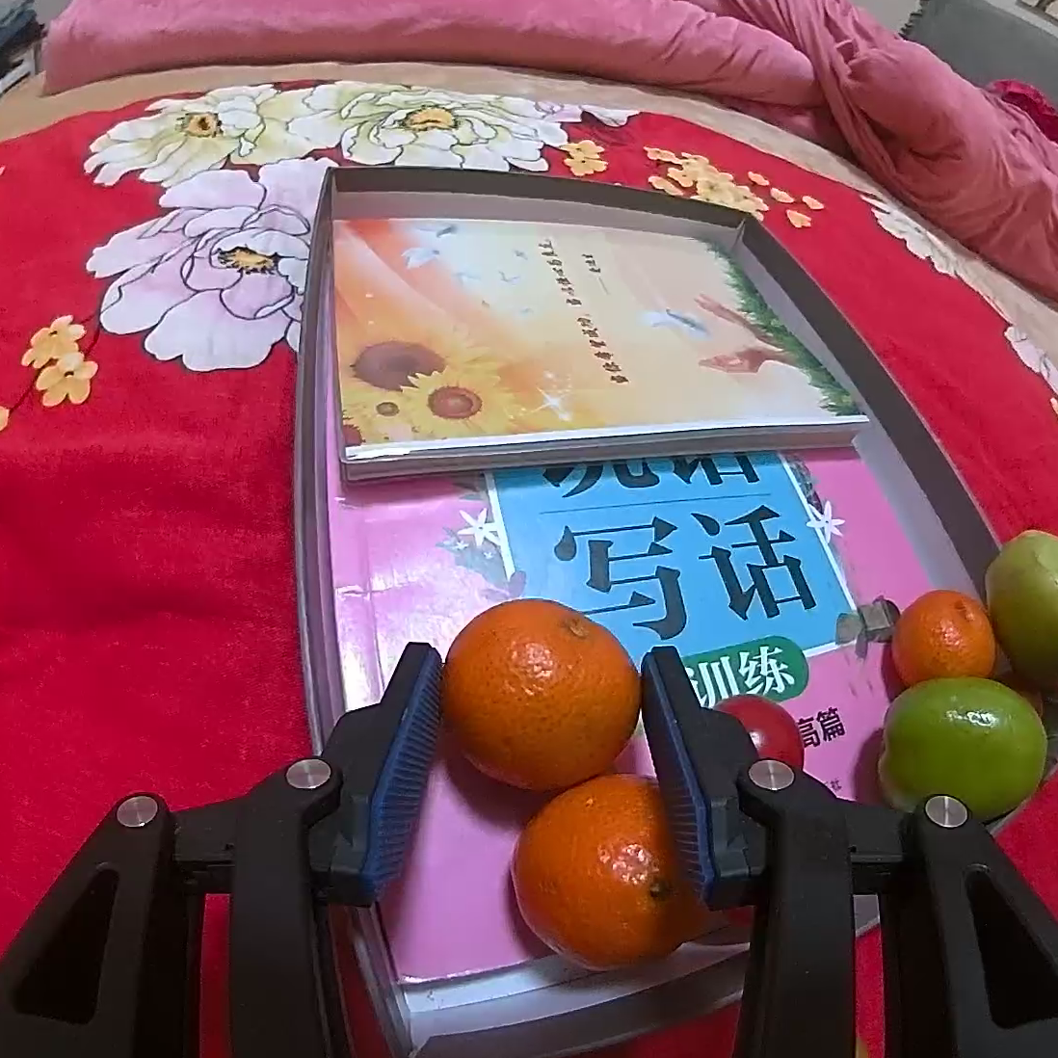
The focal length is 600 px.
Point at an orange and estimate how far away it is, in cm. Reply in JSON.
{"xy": [540, 689], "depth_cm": 10.5}
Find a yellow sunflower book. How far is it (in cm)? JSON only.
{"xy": [487, 345], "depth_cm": 19.6}
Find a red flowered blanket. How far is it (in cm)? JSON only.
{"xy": [41, 580], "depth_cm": 12.2}
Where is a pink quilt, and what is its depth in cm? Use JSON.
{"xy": [753, 32], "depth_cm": 52.1}
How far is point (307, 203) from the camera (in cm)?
24.0
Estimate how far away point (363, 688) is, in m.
0.131
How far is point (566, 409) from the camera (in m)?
0.183
